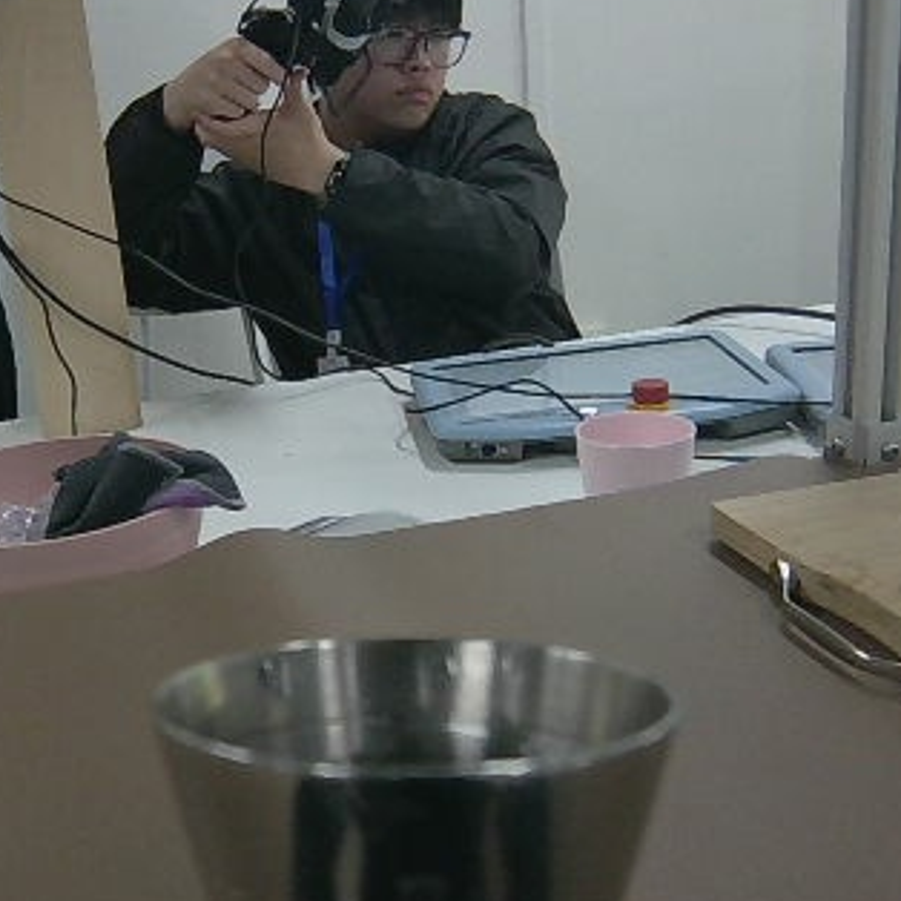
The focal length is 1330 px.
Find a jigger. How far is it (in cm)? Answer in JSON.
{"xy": [411, 816], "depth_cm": 9.9}
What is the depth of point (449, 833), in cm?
9.9
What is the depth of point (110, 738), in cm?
50.5
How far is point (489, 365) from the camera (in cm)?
124.7
